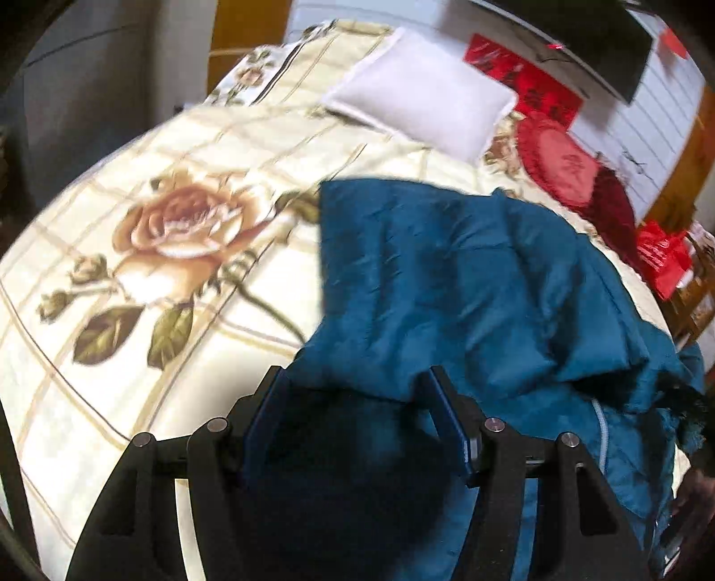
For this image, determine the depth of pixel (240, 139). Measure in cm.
about 31.8 centimetres

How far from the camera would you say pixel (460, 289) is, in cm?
about 15.3 centimetres

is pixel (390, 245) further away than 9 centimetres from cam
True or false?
true

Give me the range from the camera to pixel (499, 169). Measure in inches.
about 25.8 inches

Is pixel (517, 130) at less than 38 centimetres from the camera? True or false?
false

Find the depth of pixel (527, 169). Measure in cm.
about 74.5 centimetres

